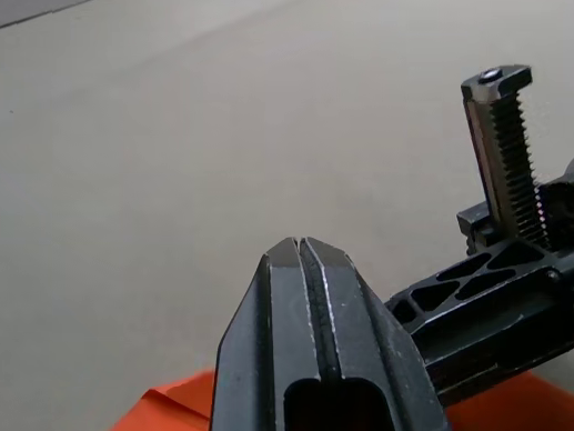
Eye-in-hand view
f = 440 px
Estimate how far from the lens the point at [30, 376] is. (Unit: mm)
125 millimeters.
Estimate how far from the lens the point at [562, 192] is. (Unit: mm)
115 millimeters.
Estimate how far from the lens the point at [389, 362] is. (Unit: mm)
61 millimeters.
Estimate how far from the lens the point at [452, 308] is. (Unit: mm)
107 millimeters.
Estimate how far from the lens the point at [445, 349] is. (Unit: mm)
104 millimeters.
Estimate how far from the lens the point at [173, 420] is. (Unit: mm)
116 millimeters.
